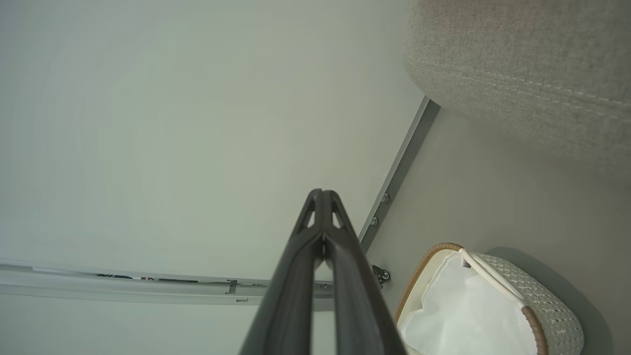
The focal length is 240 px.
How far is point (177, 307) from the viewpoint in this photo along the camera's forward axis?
0.687m

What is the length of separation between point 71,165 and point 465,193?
0.948 m

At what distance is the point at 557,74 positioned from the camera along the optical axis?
0.459ft

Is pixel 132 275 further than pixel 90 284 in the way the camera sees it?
Yes

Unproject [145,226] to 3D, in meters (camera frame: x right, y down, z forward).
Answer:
(-0.493, 0.144, 0.687)

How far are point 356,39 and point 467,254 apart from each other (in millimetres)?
493

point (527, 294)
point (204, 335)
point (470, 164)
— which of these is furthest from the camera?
point (204, 335)

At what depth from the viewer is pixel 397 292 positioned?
730 millimetres

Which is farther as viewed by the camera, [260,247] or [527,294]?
[260,247]

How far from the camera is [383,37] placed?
21.91 inches

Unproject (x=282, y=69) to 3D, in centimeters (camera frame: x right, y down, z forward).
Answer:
(-7.7, -24.9, 55.9)

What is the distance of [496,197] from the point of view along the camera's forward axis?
19.25 inches

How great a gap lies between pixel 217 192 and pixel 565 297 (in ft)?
2.470

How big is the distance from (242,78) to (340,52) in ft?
0.776

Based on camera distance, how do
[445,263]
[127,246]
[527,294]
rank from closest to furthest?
[527,294], [445,263], [127,246]

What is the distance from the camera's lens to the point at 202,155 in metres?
0.622

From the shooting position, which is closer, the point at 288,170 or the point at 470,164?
the point at 470,164

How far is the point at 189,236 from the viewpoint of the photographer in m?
0.735

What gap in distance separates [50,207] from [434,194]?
3.373ft

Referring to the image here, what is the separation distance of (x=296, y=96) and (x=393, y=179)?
0.462 metres

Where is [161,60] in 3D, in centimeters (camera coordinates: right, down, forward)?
(-32.7, -24.7, 50.2)

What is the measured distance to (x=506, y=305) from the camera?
1.269 feet

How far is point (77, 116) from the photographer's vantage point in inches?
20.26
